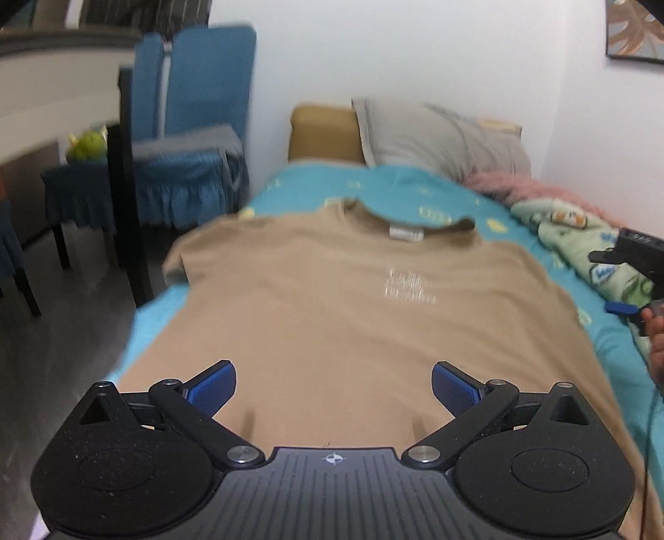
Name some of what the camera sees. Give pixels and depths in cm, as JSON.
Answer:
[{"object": "bed", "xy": [291, 187], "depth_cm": 64.0}, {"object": "tan T-shirt", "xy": [332, 299], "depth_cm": 32.4}, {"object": "pillow", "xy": [440, 137], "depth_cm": 93.2}]

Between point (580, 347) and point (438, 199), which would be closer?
point (580, 347)

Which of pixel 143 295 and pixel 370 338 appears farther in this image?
pixel 143 295

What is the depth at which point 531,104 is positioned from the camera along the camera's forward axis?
36.37 inches

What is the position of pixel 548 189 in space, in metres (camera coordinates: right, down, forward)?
(0.623, -0.290, 0.693)

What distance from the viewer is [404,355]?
0.270 m

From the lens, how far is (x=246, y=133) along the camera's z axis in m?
1.200

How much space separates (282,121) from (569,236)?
113.6 centimetres

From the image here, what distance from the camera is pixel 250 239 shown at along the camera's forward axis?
0.398 metres

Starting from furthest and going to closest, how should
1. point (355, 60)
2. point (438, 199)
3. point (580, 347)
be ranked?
point (355, 60) > point (438, 199) > point (580, 347)

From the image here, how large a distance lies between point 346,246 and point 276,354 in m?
0.212

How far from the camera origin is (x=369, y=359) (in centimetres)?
26.2

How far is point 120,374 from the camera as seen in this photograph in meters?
0.212

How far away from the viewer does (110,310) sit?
838 mm

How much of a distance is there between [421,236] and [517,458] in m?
0.465

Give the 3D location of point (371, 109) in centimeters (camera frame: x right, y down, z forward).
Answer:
(13.7, -63.9, 94.7)

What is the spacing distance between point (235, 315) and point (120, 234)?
2.057ft

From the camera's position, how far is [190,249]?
0.390 meters
